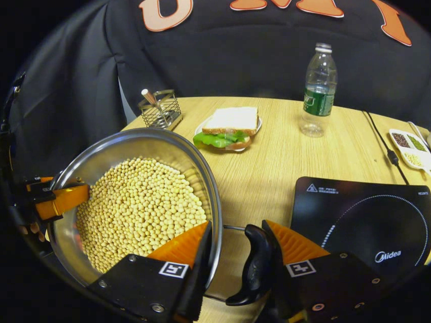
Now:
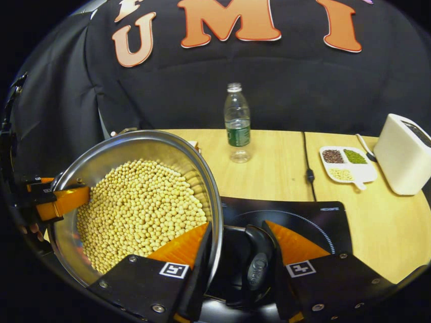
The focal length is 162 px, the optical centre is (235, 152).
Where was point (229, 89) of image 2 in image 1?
[318, 48]
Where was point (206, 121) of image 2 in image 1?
[254, 90]
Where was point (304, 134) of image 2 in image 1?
[367, 114]
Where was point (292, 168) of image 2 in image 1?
[370, 148]
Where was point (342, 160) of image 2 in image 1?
[408, 145]
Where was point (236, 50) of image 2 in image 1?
[295, 19]
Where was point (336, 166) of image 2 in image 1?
[407, 151]
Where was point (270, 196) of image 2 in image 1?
[359, 177]
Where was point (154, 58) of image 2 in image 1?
[193, 20]
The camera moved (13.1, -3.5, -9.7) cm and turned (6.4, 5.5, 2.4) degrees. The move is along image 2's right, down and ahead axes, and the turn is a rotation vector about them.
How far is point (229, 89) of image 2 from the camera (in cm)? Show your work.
Same point in image 1: (318, 48)
Lens distortion: too large to triangulate
Estimated depth ≈ 33.8 cm
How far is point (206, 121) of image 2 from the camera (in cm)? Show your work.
Same point in image 1: (254, 90)
Lens distortion: too large to triangulate
Estimated depth ≈ 67.6 cm
